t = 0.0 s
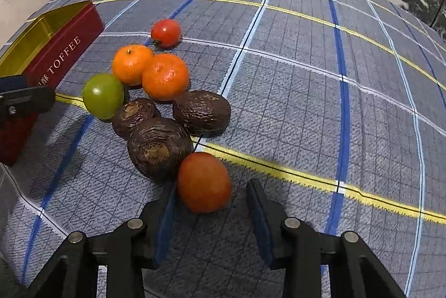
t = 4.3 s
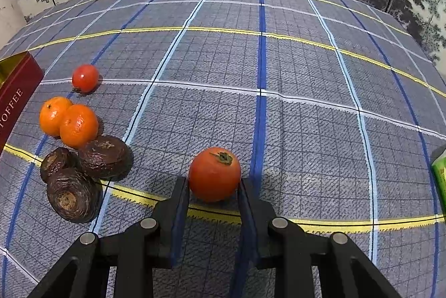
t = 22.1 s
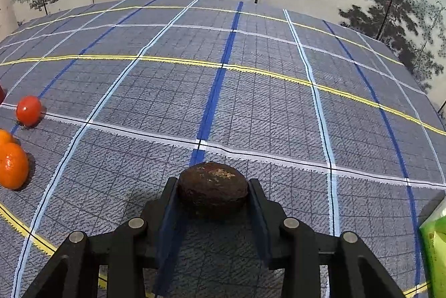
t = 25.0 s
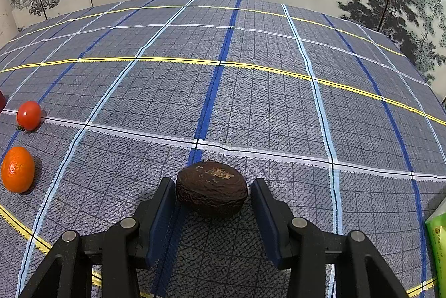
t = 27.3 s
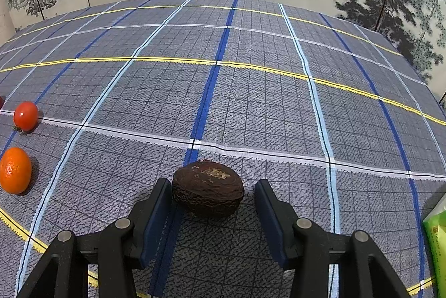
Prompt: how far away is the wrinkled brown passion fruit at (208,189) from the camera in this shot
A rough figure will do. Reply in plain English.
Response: Judging by eye, the wrinkled brown passion fruit at (208,189) is 4 inches from the camera.

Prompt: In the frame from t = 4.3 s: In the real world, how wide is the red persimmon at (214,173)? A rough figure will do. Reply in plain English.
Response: The width of the red persimmon at (214,173) is 1 inch.

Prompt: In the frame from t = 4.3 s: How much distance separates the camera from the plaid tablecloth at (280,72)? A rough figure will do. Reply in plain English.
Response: The image puts the plaid tablecloth at (280,72) at a depth of 8 inches.

